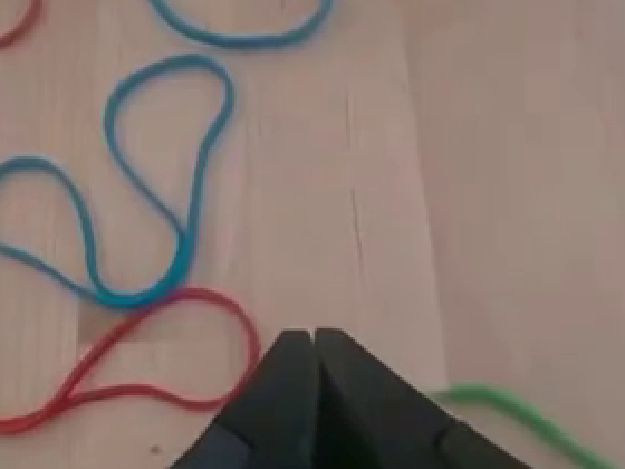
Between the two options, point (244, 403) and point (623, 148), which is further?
point (623, 148)

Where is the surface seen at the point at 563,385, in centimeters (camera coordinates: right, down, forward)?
(5.7, 3.5, 17.2)

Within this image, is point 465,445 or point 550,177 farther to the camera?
point 550,177

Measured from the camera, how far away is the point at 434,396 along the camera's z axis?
0.567ft

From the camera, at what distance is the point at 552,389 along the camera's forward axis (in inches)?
6.74

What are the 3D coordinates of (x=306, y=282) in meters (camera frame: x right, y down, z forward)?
(-0.002, 0.012, 0.187)

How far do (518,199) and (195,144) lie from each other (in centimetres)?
8.9

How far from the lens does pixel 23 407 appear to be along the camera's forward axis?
0.180 meters

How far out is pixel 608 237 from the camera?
0.607 feet

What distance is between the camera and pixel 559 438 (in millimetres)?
167

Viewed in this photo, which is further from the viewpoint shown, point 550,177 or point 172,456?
point 550,177

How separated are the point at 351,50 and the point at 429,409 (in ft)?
0.501

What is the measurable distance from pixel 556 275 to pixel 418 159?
0.046m

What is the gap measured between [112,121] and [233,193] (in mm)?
46

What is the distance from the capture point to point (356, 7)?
22.1 cm

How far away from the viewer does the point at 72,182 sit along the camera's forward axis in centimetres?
20.6

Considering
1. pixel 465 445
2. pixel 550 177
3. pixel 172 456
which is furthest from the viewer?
pixel 550 177

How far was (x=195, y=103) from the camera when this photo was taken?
0.213 m

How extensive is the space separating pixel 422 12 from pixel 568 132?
5.5cm

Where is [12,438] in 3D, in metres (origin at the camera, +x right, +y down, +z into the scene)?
(-0.077, 0.052, 0.177)

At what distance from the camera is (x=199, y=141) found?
20.8 cm

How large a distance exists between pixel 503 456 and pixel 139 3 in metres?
0.201

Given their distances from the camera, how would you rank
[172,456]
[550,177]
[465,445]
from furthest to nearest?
[550,177] → [172,456] → [465,445]
